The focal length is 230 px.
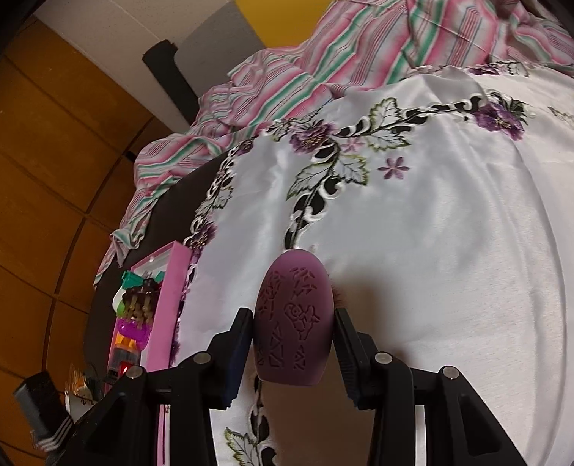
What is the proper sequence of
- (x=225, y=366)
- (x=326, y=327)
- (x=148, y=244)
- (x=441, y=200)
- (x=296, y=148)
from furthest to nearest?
(x=148, y=244) → (x=296, y=148) → (x=441, y=200) → (x=326, y=327) → (x=225, y=366)

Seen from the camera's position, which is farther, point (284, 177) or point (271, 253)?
point (284, 177)

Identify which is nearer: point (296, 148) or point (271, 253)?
point (271, 253)

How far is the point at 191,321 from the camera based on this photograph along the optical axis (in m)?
0.228

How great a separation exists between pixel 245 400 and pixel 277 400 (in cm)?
3.9

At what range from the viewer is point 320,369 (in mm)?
94

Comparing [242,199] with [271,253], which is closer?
[271,253]

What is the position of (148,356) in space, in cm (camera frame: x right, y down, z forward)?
(-15.0, 12.9, 19.3)

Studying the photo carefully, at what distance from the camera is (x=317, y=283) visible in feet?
0.361

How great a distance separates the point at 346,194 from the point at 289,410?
0.179 metres

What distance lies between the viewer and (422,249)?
14.1cm

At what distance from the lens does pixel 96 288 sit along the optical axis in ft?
2.136

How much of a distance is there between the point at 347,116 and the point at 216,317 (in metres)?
0.279

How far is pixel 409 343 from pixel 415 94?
278 millimetres

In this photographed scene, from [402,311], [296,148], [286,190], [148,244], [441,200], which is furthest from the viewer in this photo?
[148,244]

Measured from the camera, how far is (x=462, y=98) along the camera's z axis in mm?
179

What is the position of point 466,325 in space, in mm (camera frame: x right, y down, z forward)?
(107, 53, 100)

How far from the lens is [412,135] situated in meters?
0.196

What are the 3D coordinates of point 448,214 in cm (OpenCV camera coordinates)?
(11.9, -1.7, 14.2)

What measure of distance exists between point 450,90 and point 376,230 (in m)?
0.223

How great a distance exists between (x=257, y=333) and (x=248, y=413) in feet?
0.349

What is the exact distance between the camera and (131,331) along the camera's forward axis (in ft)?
0.840

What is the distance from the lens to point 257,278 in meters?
0.211
